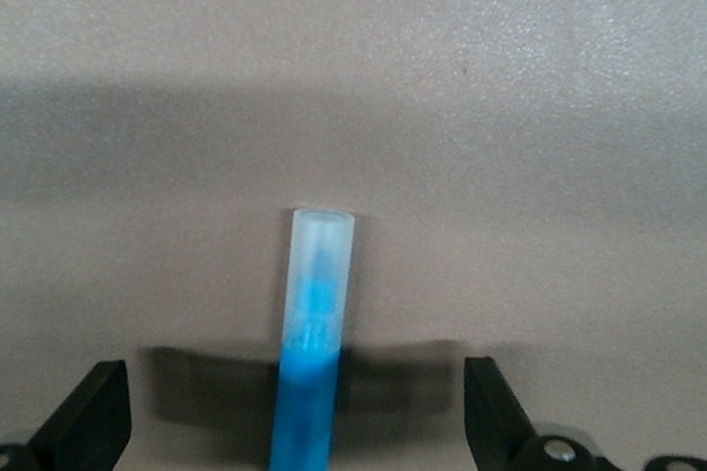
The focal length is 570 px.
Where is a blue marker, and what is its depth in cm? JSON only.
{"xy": [320, 255], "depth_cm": 14.3}
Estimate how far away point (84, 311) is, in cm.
14.9
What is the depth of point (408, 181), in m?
0.15
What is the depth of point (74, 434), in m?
0.12
